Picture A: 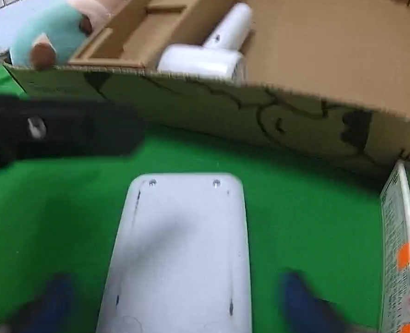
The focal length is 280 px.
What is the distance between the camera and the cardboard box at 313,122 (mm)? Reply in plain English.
I'd estimate 160 mm.
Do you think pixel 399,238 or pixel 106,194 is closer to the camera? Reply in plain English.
The closer one is pixel 399,238.
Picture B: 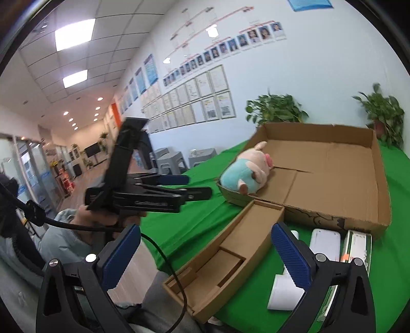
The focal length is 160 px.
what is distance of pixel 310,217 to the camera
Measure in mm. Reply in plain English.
Depth: 275 mm.
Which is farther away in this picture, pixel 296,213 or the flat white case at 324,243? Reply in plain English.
Probably pixel 296,213.
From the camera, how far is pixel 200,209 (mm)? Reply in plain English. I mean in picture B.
It's 469 mm away.
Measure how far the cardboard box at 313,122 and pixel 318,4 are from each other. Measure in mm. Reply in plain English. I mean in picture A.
That's roughly 244 mm.
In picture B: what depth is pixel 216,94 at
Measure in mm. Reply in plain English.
1774 mm.
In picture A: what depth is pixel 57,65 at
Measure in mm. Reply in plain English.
I'd estimate 211 mm.
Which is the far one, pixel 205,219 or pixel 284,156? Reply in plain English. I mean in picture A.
The farther one is pixel 284,156.
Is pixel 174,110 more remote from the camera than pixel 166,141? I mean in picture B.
no
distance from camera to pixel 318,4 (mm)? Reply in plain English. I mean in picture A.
I'd estimate 299 mm.
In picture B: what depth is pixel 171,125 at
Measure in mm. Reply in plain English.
Its depth is about 2835 mm.
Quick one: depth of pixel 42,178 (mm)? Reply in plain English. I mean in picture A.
Maybe 193 mm.
